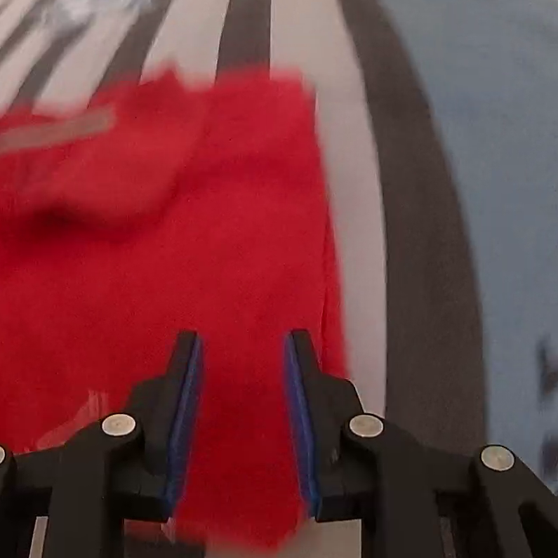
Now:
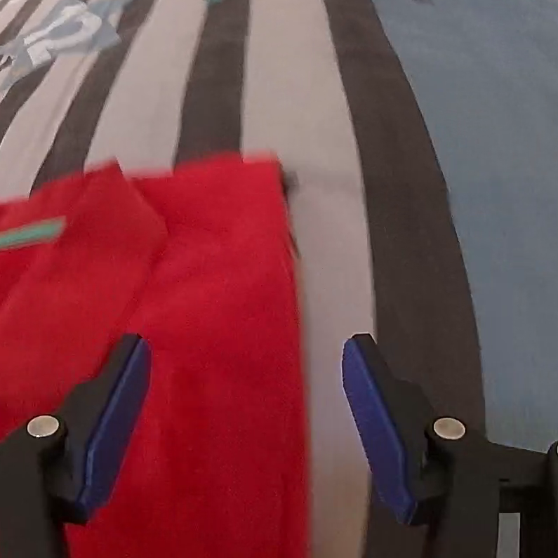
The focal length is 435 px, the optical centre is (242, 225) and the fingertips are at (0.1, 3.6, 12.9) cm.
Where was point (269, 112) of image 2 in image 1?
[291, 52]
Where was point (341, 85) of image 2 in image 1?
[350, 40]
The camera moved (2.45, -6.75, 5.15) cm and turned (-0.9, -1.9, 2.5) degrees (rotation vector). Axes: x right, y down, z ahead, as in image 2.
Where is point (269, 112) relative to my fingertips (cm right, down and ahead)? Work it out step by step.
Same point in image 1: (291, 52)
Lens distortion: too large to triangulate
Depth by eye: about 24.7 cm
Right of the camera = (x - centre x) * depth / focal length = (269 - 242) * 24.7 / 435 = 1.5 cm
Down from the camera = (y - centre y) * depth / focal length = (112 - 225) * 24.7 / 435 = -6.4 cm
Offset = (right, down, depth) - fingertips = (1.5, -6.4, 24.7) - (0.1, 3.6, 12.9) = (1.4, -10.0, 11.8) cm
Would closing now pinch that exact spot? no
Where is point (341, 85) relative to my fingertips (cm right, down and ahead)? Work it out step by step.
Same point in image 1: (350, 40)
Lens distortion: too large to triangulate
Depth by eye: about 24.7 cm
Right of the camera: about 5.9 cm
Down from the camera: about -8.4 cm
Offset = (right, down, depth) - fingertips = (5.9, -8.4, 24.7) - (0.1, 3.6, 12.9) = (5.8, -12.0, 11.8) cm
Would closing now pinch that exact spot? no
